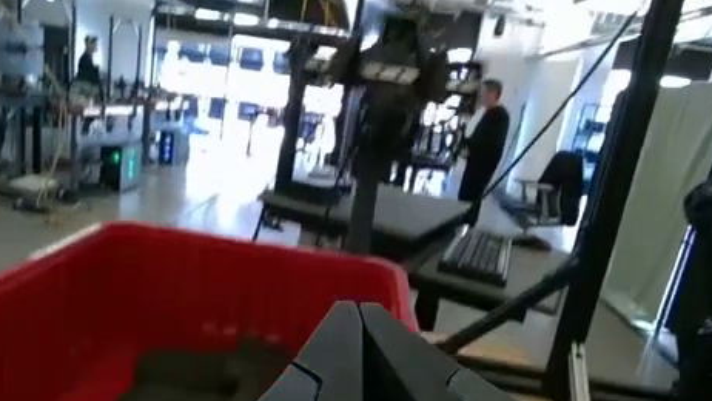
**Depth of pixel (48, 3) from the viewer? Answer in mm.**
4595 mm, roughly.

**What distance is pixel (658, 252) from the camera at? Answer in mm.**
The camera is 3738 mm from pixel (658, 252).

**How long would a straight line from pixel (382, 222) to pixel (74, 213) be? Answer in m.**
I get 3.272 m.

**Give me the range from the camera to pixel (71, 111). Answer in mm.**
3945 mm or so.

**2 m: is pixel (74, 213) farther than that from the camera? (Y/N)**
Y

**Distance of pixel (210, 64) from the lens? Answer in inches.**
Approximately 209.7 in.

